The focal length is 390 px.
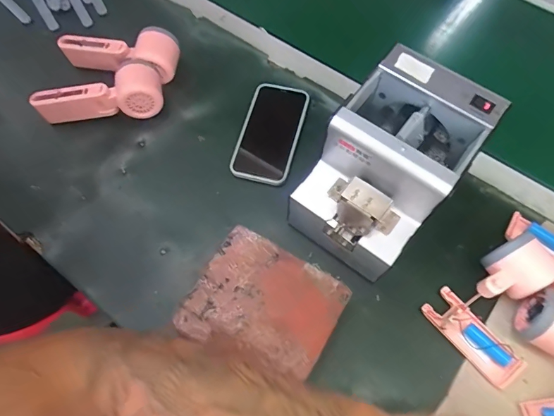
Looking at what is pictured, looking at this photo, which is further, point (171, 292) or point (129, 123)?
point (129, 123)

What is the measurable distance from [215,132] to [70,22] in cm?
29.8

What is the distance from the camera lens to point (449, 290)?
437mm

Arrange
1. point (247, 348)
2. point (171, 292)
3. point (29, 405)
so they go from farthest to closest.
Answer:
point (171, 292) → point (247, 348) → point (29, 405)

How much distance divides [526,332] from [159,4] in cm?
63.7

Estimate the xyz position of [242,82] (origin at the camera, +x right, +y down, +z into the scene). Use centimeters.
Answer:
(-4.8, -17.0, 53.8)

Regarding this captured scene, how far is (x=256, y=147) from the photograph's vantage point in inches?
19.99

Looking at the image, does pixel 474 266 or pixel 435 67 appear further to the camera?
pixel 474 266

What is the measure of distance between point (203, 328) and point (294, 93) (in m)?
0.331

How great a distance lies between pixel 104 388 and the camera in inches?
10.91

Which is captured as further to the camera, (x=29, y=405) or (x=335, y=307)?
(x=335, y=307)

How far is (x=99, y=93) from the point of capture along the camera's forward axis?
1.603 ft

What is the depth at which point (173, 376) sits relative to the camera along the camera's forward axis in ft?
0.954

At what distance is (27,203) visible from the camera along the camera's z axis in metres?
0.476

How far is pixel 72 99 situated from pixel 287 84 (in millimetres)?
280

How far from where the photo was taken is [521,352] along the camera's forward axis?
0.418 meters

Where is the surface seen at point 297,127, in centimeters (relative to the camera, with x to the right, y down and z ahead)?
(2.6, -10.5, 51.7)

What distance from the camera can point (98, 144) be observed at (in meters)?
0.530

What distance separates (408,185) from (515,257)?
0.136 meters

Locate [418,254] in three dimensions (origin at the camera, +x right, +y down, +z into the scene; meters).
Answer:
(0.167, 0.055, 0.470)

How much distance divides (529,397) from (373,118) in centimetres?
33.4

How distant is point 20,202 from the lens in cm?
47.5

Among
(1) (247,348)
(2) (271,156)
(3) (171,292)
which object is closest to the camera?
(1) (247,348)
